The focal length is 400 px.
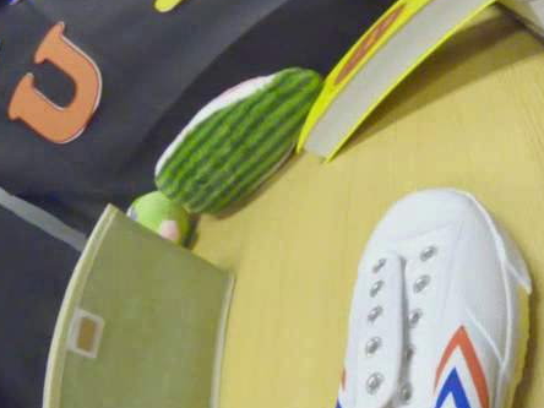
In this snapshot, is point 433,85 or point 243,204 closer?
point 433,85

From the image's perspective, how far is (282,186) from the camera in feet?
1.712

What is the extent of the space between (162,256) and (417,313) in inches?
12.82

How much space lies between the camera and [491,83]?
1.010 feet

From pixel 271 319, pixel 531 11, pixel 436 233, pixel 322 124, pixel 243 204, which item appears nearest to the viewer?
pixel 436 233

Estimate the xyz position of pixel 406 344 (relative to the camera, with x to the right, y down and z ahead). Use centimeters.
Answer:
(5.0, 6.2, 13.6)

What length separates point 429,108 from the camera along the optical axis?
36.1 cm

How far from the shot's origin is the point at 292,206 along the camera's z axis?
45.4 centimetres

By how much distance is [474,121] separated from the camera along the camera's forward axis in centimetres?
28.8

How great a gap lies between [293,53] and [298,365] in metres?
0.618

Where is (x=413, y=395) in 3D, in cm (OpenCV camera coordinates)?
(4.7, 7.9, 12.0)

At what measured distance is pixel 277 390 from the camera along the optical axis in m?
0.277

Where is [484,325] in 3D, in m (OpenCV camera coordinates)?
(0.074, 0.049, 0.119)

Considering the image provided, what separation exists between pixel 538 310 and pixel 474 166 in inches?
5.56

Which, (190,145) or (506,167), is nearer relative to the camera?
(506,167)

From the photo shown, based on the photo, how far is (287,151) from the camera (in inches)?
21.11

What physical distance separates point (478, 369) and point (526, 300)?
45 millimetres

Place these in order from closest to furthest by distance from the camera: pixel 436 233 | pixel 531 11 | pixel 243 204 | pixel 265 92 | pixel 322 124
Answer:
1. pixel 436 233
2. pixel 531 11
3. pixel 322 124
4. pixel 265 92
5. pixel 243 204

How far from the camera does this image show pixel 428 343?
129 millimetres

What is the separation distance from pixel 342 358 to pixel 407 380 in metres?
0.118

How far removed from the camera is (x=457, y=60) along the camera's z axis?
1.297 feet

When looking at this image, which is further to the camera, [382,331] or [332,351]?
[332,351]

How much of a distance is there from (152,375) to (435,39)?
0.415 m
